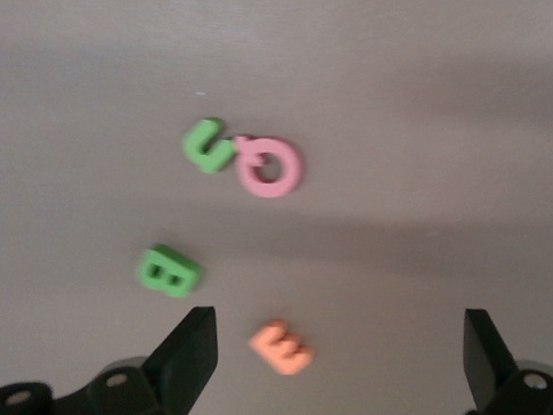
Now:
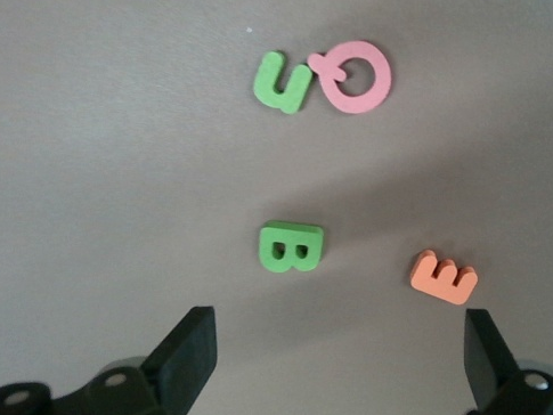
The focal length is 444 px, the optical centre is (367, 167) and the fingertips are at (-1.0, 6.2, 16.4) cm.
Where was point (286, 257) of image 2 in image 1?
[160, 279]
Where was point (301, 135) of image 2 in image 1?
[209, 191]
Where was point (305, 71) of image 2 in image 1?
[228, 146]
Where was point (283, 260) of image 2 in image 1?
[156, 280]
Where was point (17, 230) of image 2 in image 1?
out of view
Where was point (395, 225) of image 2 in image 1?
[259, 290]
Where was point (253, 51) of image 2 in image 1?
[195, 112]
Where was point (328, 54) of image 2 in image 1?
[254, 141]
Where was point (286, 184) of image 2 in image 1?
[183, 222]
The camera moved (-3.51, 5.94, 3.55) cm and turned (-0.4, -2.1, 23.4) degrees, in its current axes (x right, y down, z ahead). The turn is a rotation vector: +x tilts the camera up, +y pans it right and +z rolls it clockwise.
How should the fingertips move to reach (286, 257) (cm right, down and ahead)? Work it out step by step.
In image 1: (160, 279)
Lens distortion: small
Corrected for the turn = (160, 279) rotated by (0.4, 2.1, -23.4) degrees = (239, 343)
Shift in y = 343 - 257 = 86 px
Pixels from centre = 343 - 167 = 176 px
Depth = (focal length * move down - pixels from centre * move ahead) / shift = (444 * 5.94 - 176 * 3.55) / 86 = (2637.36 - 624.8) / 86 = 2012.56 / 86 = 23.4 cm
Right of the camera = (x - centre x) * depth / focal length = (286 - 367) * 23.4 / 444 = -4.3 cm
Down from the camera = (y - centre y) * depth / focal length = (257 - 167) * 23.4 / 444 = 4.7 cm
Offset = (right, down, depth) - fingertips = (-4.3, 4.7, 23.4) - (-1.0, 6.2, 16.4) = (-3.3, -1.5, 7.0) cm
If I closed now, would that point be between the fingertips? no
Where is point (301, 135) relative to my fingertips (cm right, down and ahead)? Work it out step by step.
In image 1: (209, 191)
Lens distortion: small
Corrected for the turn = (209, 191) rotated by (0.4, 2.1, -23.4) degrees = (248, 244)
Shift in y = 244 - 135 = 109 px
Pixels from centre = 244 - 167 = 77 px
Depth = (focal length * move down - pixels from centre * move ahead) / shift = (444 * 5.94 - 77 * 3.55) / 109 = (2637.36 - 273.35) / 109 = 2364.01 / 109 = 21.7 cm
Right of the camera = (x - centre x) * depth / focal length = (301 - 367) * 21.7 / 444 = -3.2 cm
Down from the camera = (y - centre y) * depth / focal length = (135 - 167) * 21.7 / 444 = -1.6 cm
Offset = (right, down, depth) - fingertips = (-3.2, -1.6, 21.7) - (-1.0, 6.2, 16.4) = (-2.2, -7.8, 5.3) cm
If I closed now, would that point be between the fingertips? no
